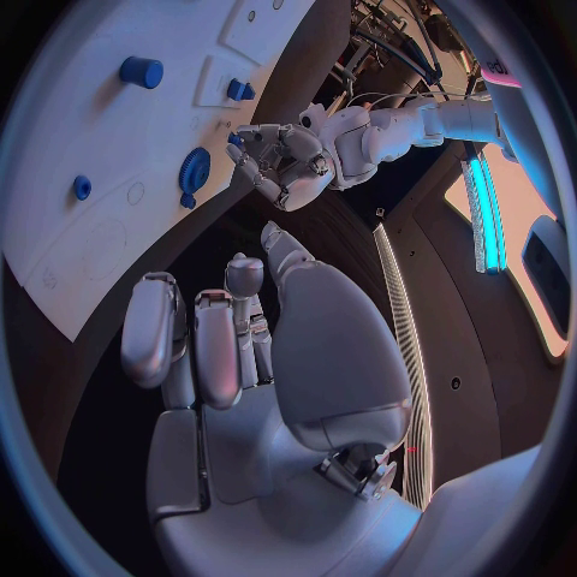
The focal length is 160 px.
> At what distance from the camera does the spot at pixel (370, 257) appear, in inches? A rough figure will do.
about 86in
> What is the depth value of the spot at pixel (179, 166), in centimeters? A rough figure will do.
about 17cm
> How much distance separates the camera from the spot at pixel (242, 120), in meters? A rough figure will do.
about 0.23m
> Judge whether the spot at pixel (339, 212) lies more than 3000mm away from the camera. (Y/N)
N
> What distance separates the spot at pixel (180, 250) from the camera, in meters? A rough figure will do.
about 0.32m
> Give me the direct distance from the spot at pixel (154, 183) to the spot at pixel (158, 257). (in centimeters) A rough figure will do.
about 13cm
